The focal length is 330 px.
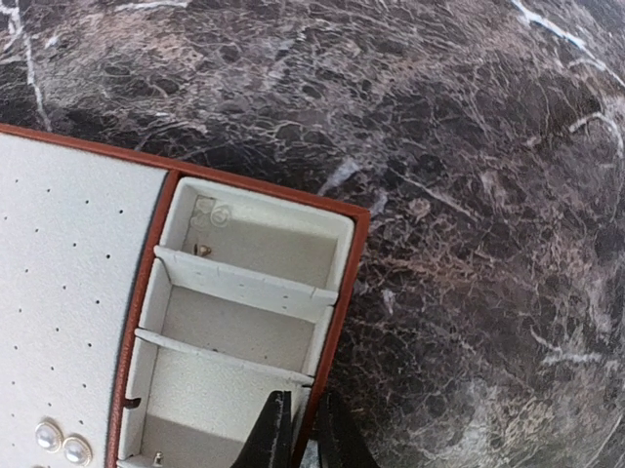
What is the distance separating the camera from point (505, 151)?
127 mm

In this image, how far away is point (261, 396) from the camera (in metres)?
0.095

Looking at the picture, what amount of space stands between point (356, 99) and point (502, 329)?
110 millimetres

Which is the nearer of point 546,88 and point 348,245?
point 348,245

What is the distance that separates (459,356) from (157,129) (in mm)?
148

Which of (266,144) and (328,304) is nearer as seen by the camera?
(328,304)

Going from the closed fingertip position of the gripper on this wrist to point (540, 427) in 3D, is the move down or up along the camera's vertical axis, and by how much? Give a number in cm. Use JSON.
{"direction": "down", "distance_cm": 3.9}

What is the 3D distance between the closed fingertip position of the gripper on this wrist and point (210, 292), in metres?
0.045

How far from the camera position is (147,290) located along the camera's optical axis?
86 millimetres

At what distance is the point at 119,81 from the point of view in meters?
0.122

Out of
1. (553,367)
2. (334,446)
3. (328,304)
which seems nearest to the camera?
(334,446)

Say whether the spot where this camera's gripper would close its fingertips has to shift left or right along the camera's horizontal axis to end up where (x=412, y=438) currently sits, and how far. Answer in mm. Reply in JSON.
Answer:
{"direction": "right", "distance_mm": 42}

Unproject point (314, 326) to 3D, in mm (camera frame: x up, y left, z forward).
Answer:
(-28, -3, 98)

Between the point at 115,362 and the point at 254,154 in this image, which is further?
the point at 254,154

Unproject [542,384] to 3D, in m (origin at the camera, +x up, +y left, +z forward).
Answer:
(-0.068, -0.108, 0.114)

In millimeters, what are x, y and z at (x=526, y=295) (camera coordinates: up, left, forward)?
(-26, -95, 119)

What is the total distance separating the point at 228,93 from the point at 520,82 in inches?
5.59

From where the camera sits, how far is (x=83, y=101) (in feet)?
0.393

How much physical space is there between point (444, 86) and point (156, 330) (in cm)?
14.8

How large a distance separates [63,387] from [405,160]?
0.146m

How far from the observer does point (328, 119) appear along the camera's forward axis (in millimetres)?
124

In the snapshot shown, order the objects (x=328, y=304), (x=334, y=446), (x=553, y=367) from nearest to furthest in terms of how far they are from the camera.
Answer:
(x=334, y=446)
(x=328, y=304)
(x=553, y=367)

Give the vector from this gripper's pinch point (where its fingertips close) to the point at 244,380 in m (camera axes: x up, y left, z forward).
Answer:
(0.007, 0.019, 0.002)

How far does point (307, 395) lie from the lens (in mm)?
86

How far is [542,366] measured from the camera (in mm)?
115

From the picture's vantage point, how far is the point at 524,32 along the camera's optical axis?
0.455 ft

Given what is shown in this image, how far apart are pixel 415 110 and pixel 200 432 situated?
14.4 centimetres
